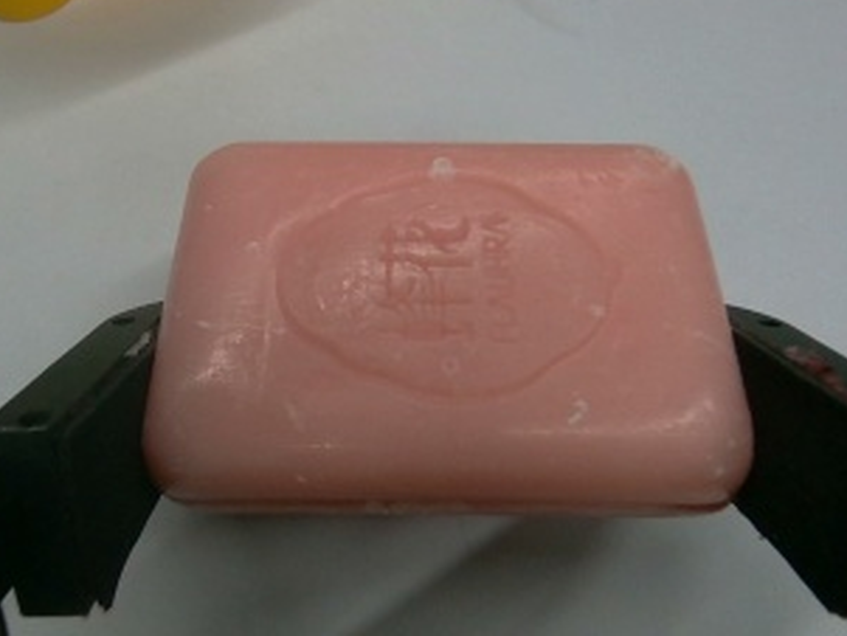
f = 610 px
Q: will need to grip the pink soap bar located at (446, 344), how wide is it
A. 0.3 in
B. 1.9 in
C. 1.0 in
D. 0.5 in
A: B.
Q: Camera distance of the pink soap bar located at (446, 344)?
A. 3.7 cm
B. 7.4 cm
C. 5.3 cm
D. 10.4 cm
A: B.
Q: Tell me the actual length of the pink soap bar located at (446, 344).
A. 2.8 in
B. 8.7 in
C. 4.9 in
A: A.
